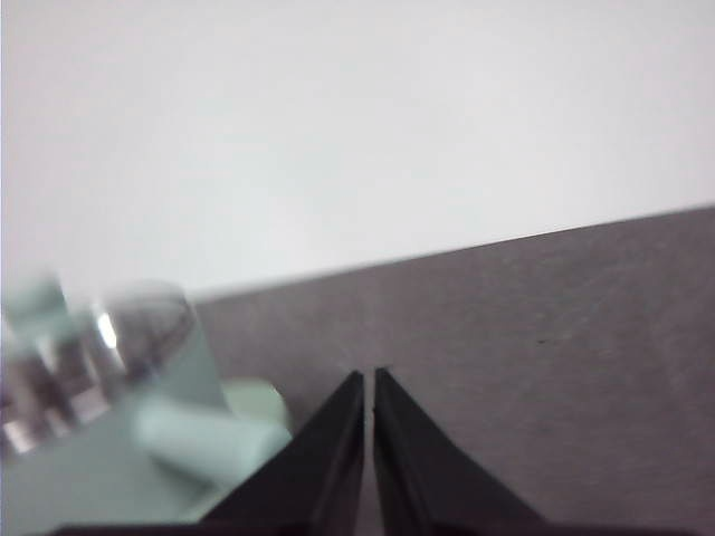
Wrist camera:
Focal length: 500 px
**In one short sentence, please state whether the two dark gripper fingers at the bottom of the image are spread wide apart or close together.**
The two gripper fingers are close together, with only a narrow gap between their tips.

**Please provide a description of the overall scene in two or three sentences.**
A dark, brownish-grey surface extends across the image beneath a plain, pale background. At the left stands a blurred, pale green object with a shiny, reflective upper portion and a protruding pale green part. Two dark gripper fingers are visible at the bottom of the image.

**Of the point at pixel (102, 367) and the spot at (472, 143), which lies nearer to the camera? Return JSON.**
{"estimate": "point at pixel (102, 367)"}

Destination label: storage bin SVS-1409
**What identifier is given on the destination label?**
SVS-1409

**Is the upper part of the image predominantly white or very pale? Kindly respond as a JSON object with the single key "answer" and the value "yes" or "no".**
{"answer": "yes"}

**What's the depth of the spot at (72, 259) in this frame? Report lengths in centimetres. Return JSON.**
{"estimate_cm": 82.6}

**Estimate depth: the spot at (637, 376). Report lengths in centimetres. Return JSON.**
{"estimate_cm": 38.3}

